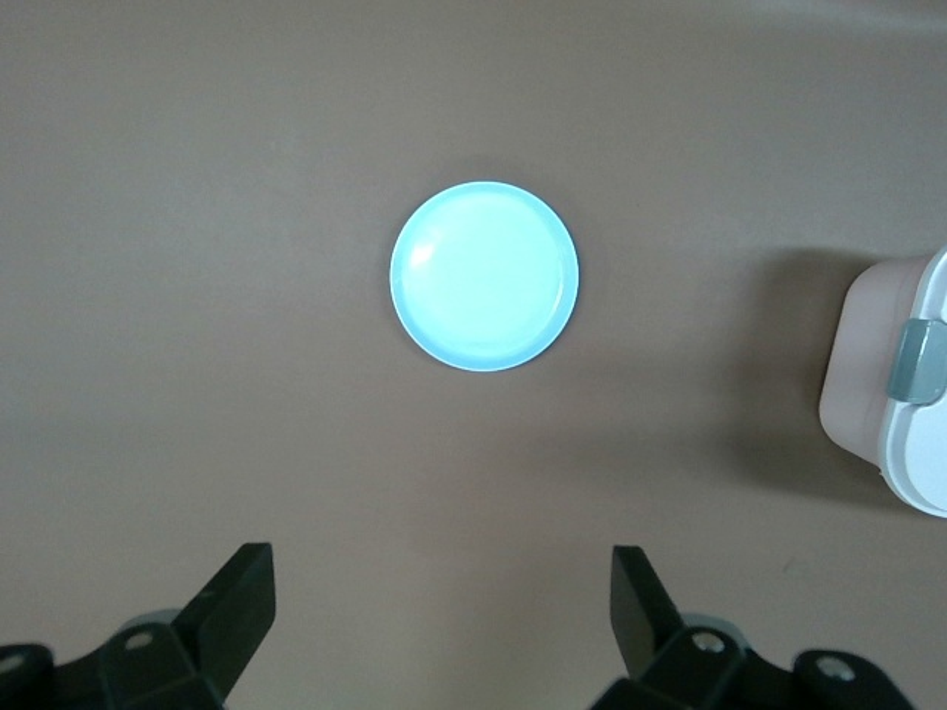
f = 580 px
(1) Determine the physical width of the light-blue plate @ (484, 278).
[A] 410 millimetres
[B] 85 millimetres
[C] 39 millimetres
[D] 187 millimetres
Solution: D
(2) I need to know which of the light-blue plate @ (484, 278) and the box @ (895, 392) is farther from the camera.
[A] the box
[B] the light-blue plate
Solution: B
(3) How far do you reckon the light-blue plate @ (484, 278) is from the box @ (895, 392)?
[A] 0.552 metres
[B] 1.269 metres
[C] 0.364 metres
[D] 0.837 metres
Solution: C
